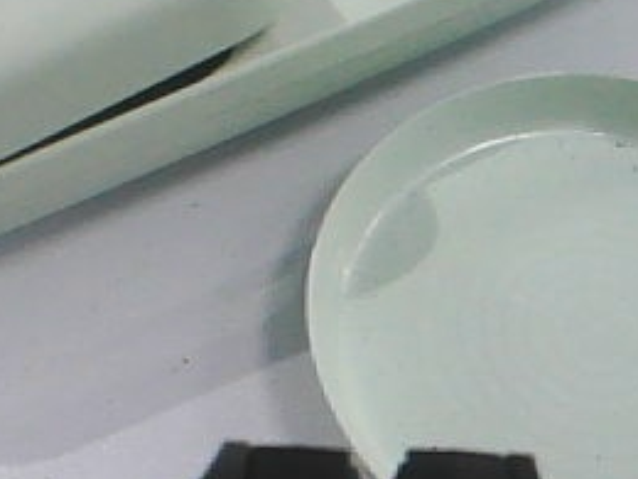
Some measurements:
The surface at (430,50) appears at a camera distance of 42.0 centimeters.
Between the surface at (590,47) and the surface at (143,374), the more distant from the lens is the surface at (590,47).
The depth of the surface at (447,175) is 41.2 centimeters.
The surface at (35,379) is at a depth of 37.8 centimeters.
